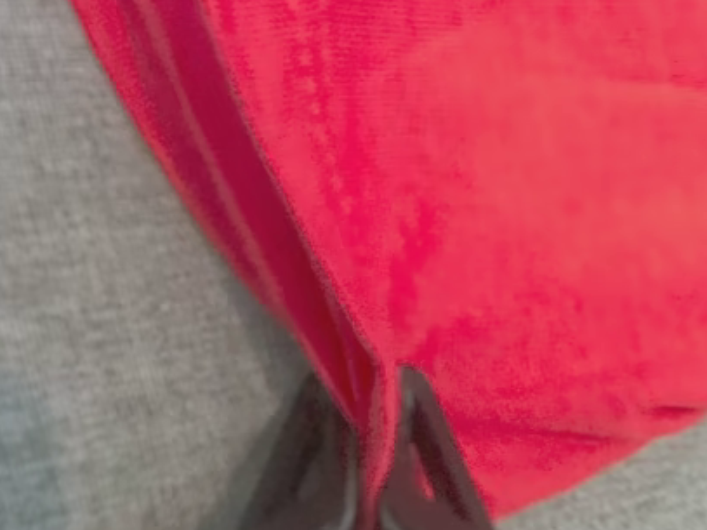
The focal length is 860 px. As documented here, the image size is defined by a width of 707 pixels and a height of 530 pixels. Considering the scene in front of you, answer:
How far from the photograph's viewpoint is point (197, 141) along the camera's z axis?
0.293ft

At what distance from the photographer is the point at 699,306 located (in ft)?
0.350

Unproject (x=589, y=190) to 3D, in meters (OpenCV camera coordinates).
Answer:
(0.028, -0.009, 0.103)

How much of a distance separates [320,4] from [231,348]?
39 millimetres

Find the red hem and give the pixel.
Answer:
[367,515]

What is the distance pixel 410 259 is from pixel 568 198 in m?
0.021

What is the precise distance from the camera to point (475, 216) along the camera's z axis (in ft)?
0.321

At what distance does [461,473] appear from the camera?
8.2 centimetres

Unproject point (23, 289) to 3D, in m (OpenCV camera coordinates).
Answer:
(-0.032, 0.002, 0.081)

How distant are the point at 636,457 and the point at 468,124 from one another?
1.86 inches

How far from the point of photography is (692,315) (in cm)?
10.6

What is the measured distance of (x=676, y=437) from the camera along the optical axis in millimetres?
109

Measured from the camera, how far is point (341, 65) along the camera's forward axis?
96 millimetres

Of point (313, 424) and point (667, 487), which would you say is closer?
point (313, 424)

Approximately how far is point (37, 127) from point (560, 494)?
0.239 feet

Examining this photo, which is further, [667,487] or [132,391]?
[667,487]

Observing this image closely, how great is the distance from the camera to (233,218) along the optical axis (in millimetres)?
90
